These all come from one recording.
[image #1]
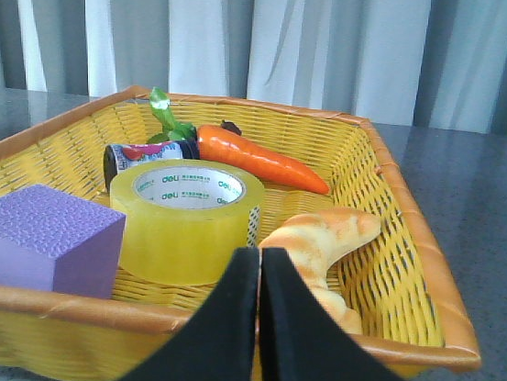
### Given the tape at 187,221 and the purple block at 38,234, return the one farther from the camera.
The tape.

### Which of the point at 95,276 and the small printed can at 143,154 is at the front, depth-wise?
The point at 95,276.

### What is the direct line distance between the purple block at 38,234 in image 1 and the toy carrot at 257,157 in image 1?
242 mm.

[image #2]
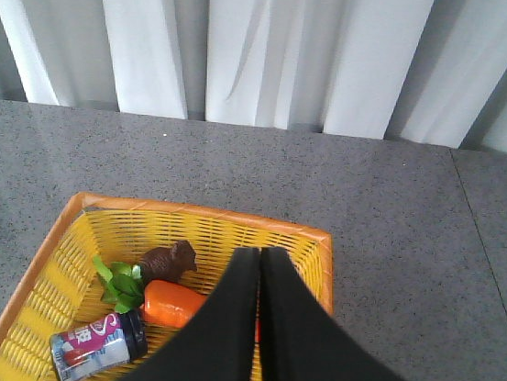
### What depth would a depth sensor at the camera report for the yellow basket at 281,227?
501 mm.

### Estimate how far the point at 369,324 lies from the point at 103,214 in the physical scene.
318 mm.

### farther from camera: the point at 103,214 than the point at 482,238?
No.

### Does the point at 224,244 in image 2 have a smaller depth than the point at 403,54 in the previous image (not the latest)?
Yes.

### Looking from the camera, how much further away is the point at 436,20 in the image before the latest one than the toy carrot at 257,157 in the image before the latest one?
253 mm.

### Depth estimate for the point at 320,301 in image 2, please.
452 mm.

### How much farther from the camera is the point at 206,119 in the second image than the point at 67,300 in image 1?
512 mm.

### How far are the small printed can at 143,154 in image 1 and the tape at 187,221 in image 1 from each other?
140 mm.

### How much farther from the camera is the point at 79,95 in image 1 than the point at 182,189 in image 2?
200 mm.

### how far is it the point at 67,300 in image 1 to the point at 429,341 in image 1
147 mm.

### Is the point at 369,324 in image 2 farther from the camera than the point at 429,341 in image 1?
Yes.

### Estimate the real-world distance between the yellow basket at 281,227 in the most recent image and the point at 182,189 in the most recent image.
168 mm.

